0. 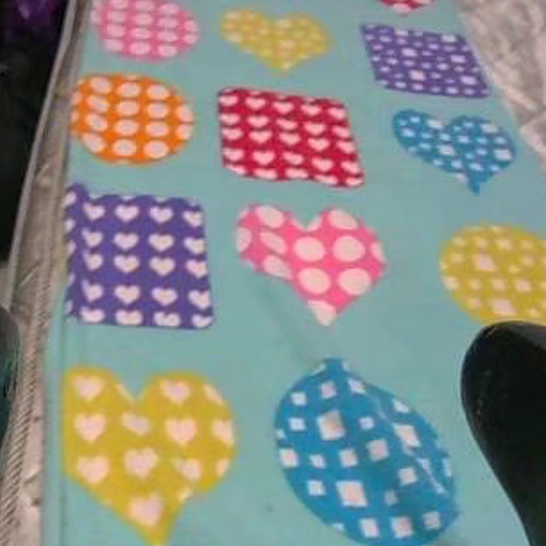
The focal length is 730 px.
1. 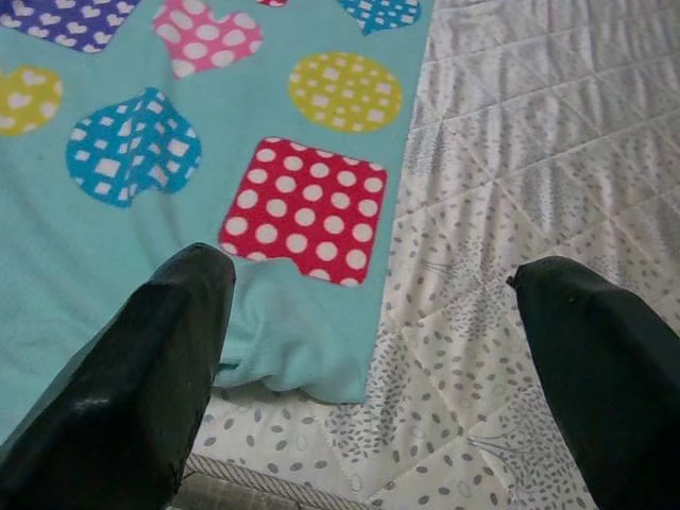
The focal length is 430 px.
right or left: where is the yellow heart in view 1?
left
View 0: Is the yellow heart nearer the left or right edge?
left
